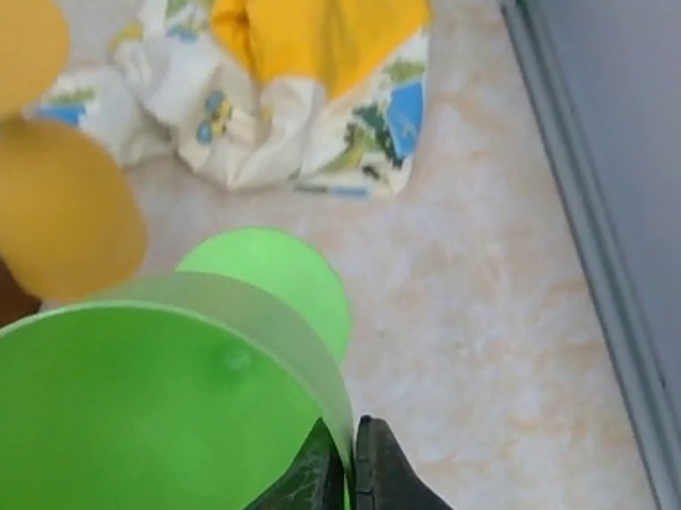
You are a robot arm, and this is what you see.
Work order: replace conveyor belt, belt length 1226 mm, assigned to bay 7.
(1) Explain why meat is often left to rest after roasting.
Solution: Resting lets the juices settle back through the meat, so less is lost when it is carved.
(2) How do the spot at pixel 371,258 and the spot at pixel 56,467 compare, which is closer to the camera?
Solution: spot at pixel 56,467
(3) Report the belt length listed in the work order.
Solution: The belt length listed is 1226 mm.
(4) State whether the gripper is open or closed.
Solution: Nearly closed, around a rim
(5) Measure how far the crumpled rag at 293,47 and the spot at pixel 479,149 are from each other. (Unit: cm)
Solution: 18
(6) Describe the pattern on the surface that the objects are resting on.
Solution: It has a mottled, marble-like pattern in cream and pale tan.
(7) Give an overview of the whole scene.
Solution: A dark gripper is at the rim of a translucent green cup-like object on a pale, mottled surface. Orange rounded objects are at the left, and a crumpled cloth with yellow and printed white areas lies at the top. A grey strip runs along the right side.
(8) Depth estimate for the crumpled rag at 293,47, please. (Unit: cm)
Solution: 49
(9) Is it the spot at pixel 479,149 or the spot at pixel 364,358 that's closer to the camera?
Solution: spot at pixel 364,358
